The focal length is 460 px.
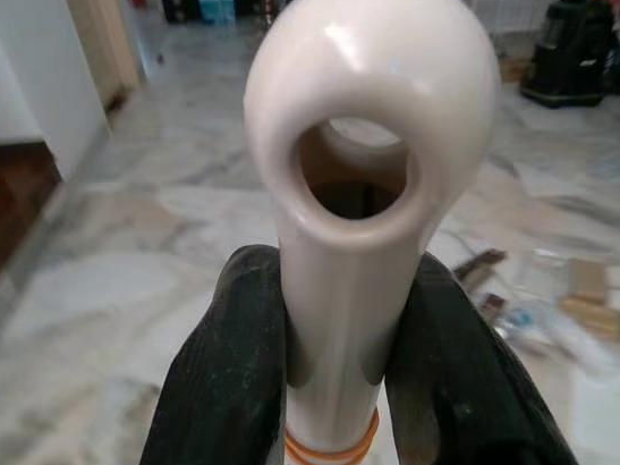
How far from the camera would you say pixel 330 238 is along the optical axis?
6.0 centimetres

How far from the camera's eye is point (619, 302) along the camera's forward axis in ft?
3.519

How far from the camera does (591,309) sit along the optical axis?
1029 millimetres

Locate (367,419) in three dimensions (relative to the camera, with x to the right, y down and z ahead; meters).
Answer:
(0.013, 0.042, 0.104)

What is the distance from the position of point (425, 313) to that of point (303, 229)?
2.6 cm

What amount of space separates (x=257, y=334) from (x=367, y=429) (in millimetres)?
57

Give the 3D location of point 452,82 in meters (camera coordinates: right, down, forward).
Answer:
(0.018, -0.019, 0.059)

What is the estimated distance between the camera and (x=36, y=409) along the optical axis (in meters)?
0.915

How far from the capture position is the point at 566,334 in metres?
0.969

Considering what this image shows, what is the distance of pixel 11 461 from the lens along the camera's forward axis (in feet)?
2.760

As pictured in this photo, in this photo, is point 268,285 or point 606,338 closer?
point 268,285

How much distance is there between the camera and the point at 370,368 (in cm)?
8.2

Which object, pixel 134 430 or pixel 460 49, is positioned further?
pixel 134 430

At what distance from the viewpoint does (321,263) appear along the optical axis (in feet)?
0.209

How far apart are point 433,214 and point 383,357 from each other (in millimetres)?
32

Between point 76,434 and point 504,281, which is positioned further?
point 504,281
